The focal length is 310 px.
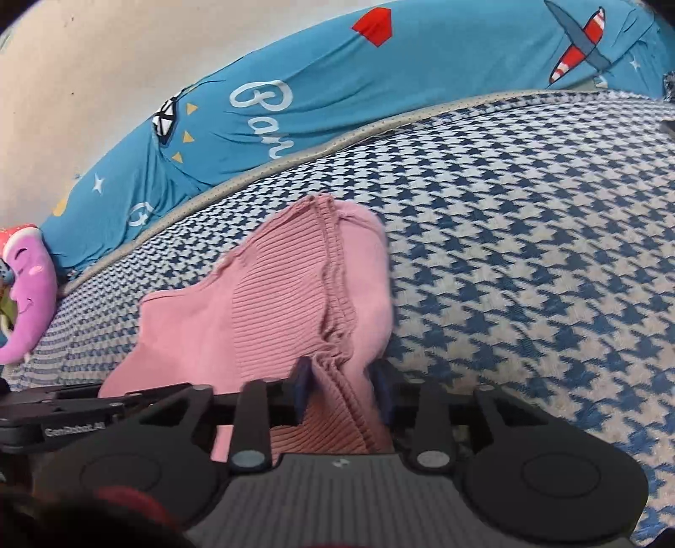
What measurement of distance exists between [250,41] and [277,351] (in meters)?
0.477

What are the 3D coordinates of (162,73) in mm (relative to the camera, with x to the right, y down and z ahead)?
(-307, -376, 371)

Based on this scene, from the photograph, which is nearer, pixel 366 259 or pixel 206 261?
pixel 366 259

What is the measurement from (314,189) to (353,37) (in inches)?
8.48

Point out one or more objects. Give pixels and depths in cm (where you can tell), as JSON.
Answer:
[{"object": "ribbed hem", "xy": [333, 295], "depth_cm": 14.0}, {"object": "purple soft toy", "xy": [25, 295]}]

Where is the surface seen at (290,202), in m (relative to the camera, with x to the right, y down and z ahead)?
(-0.051, -0.089, 0.304)

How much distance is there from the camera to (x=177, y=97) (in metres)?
0.367

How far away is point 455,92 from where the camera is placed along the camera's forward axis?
31.0cm

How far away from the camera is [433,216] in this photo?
0.704 feet

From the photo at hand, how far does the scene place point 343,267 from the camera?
14.9cm

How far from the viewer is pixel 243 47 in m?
0.357

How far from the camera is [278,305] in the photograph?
5.85 inches

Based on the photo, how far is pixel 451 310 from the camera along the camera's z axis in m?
0.163

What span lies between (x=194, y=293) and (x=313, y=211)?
11.9 centimetres

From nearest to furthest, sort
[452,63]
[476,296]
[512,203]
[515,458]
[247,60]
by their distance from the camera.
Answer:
[515,458], [476,296], [512,203], [452,63], [247,60]

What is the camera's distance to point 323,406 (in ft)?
0.376

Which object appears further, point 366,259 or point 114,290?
point 114,290
